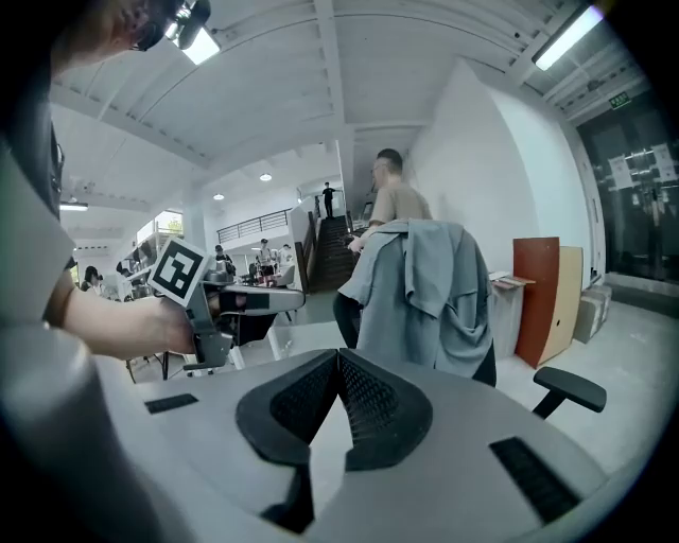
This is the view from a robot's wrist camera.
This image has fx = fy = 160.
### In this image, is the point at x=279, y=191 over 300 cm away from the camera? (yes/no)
Yes.

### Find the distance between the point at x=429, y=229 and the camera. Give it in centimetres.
38.5 cm.

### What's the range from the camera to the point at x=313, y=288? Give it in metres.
4.136 m.

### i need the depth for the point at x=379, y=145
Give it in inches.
92.9 in.

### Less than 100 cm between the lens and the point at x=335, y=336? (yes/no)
No.

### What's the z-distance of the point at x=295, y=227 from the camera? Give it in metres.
3.923 m.

